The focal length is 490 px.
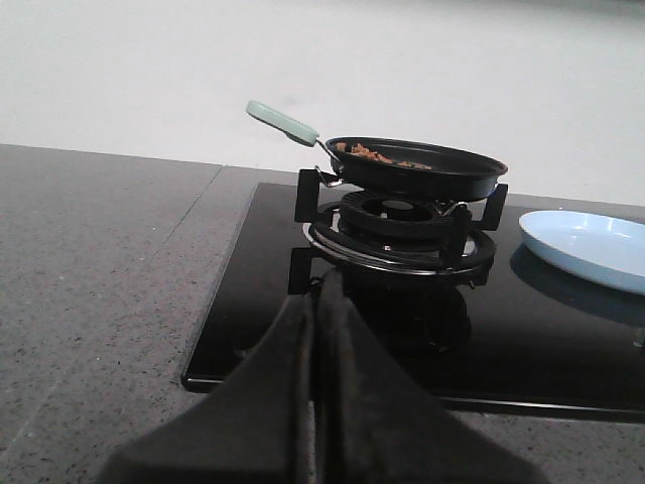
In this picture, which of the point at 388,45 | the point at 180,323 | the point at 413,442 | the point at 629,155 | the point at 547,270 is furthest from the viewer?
the point at 629,155

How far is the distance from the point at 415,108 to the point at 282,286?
1.454 ft

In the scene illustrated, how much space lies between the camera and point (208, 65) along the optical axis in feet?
2.249

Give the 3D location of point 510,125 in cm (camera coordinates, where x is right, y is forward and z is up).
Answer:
(27.5, 73.1, 13.8)

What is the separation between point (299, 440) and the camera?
6.6 cm

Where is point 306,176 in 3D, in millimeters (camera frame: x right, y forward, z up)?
(-15, 436, 38)

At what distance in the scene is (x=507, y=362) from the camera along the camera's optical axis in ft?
0.971

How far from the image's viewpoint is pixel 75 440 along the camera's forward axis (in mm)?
211

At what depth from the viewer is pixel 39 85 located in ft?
2.249

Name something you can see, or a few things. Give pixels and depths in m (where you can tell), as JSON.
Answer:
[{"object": "meat", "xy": [374, 154]}, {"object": "pale green handle", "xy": [282, 121], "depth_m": 0.398}]

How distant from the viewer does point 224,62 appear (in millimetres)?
685

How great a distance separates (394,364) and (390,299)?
0.902 ft

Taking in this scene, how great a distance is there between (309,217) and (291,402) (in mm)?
382

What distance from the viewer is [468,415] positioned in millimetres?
250

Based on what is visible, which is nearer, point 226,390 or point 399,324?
point 226,390

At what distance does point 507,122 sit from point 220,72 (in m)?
0.420

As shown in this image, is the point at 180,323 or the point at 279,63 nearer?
the point at 180,323

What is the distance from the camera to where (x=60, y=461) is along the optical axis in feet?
0.658
